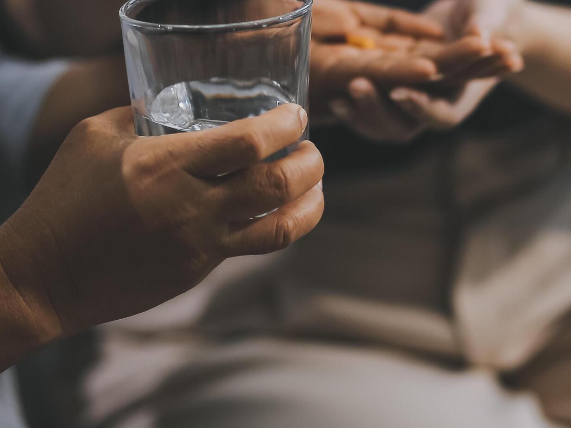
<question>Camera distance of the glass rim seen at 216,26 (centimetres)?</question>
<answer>58.8 centimetres</answer>
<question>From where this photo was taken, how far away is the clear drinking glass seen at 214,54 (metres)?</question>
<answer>0.598 metres</answer>
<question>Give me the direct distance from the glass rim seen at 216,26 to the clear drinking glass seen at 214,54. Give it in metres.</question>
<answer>0.015 metres</answer>
